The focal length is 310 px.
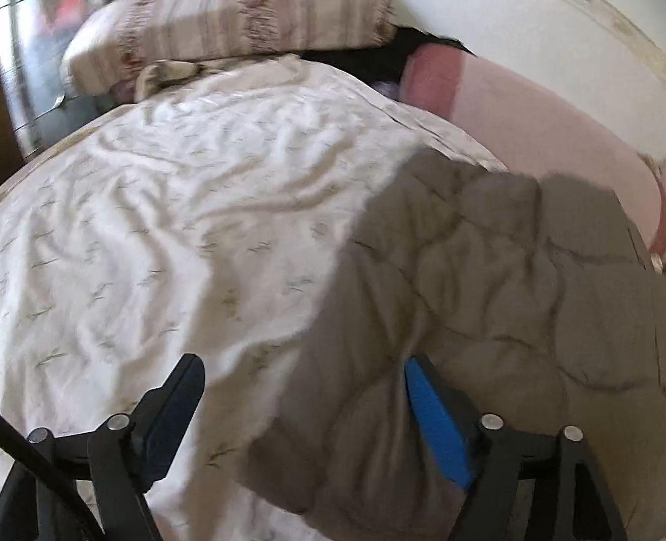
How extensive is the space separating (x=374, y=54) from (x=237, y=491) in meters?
0.743

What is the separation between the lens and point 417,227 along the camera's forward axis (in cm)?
17.9

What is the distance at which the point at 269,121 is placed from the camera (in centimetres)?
44.1

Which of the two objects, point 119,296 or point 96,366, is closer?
point 96,366

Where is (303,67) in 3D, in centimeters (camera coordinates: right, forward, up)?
(-5.1, 53.9, 41.9)

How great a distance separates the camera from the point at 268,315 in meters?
0.215

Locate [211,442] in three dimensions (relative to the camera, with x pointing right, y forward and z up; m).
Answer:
(-0.063, 0.137, -0.092)

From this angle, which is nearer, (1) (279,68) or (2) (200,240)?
(2) (200,240)

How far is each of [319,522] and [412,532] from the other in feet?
0.123

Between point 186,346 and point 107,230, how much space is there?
16.2 cm

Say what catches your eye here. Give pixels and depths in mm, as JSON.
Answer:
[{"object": "white sprigged bedcover", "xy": [115, 241], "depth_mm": 227}, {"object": "grey quilted jacket", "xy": [498, 301], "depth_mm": 148}, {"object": "striped pillow", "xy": [226, 14], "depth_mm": 421}]

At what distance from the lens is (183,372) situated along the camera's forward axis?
0.089 metres

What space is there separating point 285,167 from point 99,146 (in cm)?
28.7

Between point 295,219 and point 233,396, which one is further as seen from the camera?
point 295,219

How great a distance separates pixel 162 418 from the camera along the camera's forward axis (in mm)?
67

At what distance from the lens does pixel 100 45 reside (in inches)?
15.44

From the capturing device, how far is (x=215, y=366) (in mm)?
165

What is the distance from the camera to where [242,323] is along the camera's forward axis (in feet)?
0.663
